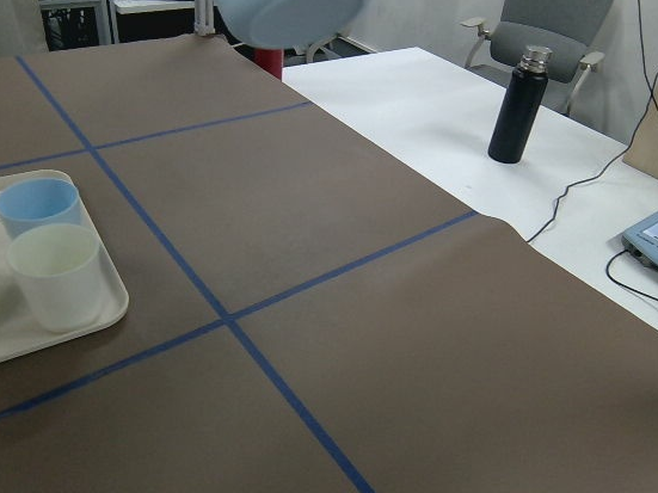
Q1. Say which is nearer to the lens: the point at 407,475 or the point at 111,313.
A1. point at 407,475

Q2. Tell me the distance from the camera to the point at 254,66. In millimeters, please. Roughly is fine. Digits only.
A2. 1126

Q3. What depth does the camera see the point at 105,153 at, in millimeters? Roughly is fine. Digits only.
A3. 803

